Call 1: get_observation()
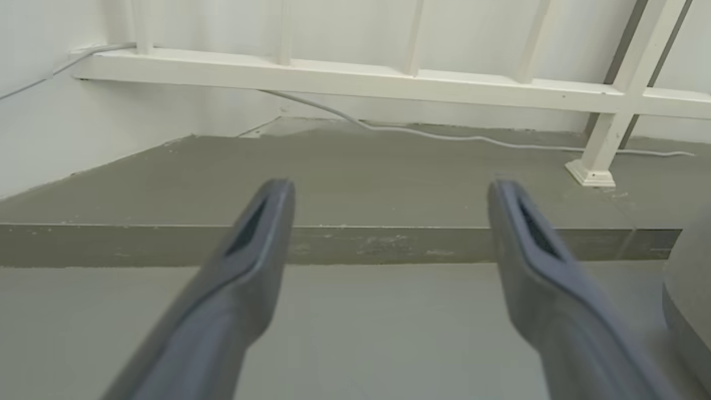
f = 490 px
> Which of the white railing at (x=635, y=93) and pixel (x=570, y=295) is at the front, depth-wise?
pixel (x=570, y=295)
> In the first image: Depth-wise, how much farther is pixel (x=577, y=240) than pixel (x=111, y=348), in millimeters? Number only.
186
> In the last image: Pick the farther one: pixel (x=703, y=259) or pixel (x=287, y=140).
pixel (x=287, y=140)
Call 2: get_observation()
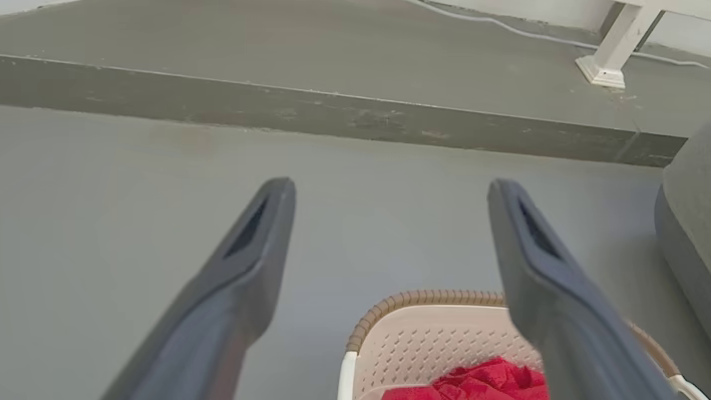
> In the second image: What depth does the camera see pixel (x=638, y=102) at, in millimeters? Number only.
802
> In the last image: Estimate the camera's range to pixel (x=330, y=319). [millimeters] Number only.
516
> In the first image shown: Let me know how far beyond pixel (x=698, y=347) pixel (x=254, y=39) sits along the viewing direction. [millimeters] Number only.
272
